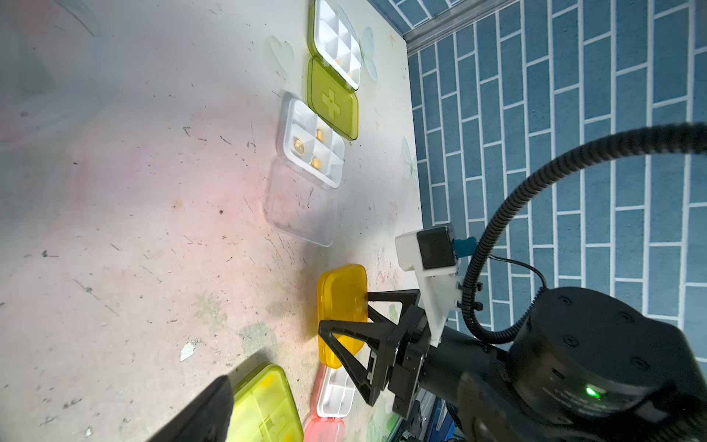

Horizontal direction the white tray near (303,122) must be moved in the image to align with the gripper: right.
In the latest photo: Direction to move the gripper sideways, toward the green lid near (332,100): left.
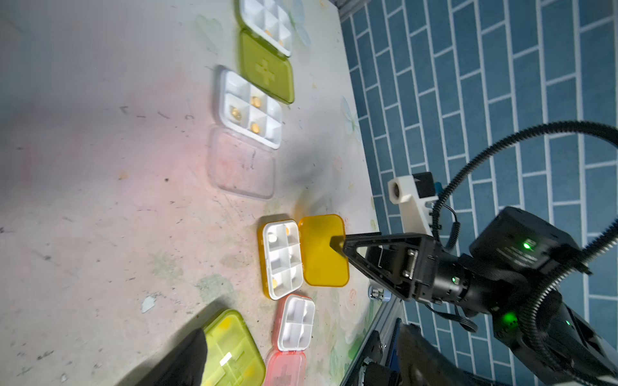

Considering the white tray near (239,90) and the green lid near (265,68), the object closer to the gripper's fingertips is the white tray.
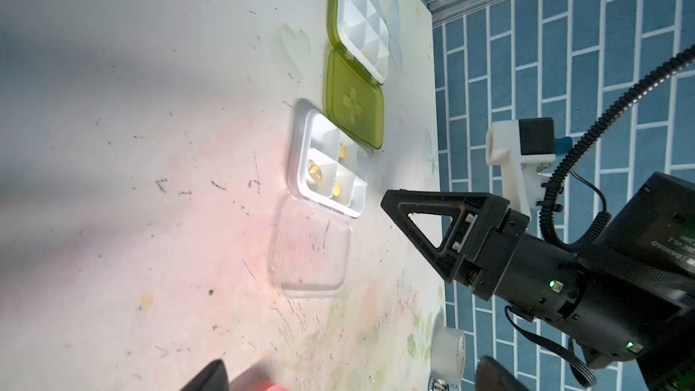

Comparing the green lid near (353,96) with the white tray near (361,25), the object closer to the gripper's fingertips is the green lid.
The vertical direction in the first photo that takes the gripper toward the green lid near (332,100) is up.
